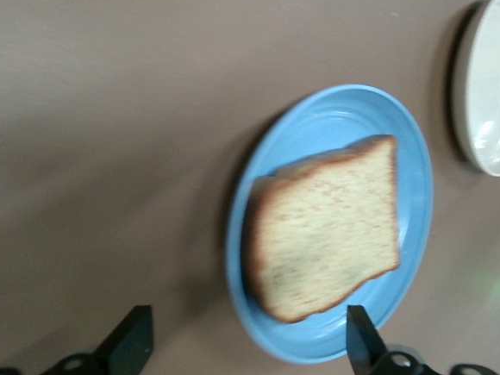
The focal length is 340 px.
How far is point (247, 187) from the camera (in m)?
0.197
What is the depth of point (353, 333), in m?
0.134
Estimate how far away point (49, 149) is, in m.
0.150
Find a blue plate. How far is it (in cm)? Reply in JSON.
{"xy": [339, 115], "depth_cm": 23.9}
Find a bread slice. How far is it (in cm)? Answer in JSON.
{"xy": [321, 228], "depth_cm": 21.9}
